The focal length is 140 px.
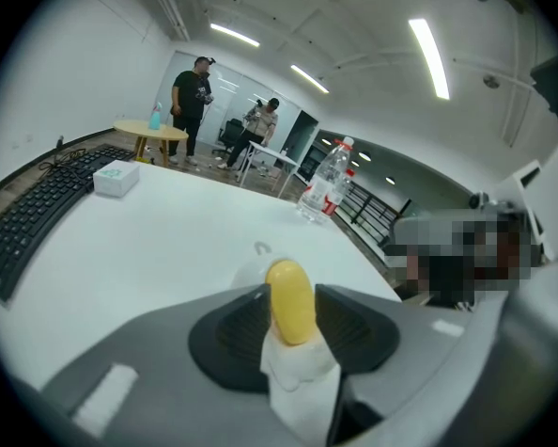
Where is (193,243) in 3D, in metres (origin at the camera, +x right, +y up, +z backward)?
(-0.135, -0.032, -0.205)

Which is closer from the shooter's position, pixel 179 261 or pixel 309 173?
pixel 179 261

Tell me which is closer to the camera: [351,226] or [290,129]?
[351,226]

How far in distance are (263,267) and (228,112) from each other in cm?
486.4

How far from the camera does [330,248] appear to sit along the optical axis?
38.7cm

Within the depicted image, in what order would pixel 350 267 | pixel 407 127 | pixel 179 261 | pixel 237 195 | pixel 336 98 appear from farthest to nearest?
pixel 336 98, pixel 407 127, pixel 237 195, pixel 350 267, pixel 179 261

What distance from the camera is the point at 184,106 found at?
4.831 feet

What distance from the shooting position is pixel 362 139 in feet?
9.95

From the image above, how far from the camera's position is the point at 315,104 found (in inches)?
154.78

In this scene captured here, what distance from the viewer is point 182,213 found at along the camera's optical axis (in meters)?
0.24

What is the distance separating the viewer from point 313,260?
31.2 centimetres

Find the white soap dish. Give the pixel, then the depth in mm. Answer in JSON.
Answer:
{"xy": [250, 270], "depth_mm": 143}

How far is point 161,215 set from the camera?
21.0 cm

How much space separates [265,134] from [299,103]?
2.94 metres

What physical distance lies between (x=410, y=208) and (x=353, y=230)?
4.73 meters

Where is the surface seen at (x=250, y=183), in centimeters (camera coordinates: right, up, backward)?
(-55.5, 77.4, -262.8)

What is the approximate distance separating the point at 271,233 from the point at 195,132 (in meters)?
2.53

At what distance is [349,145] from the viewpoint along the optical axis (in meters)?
0.38
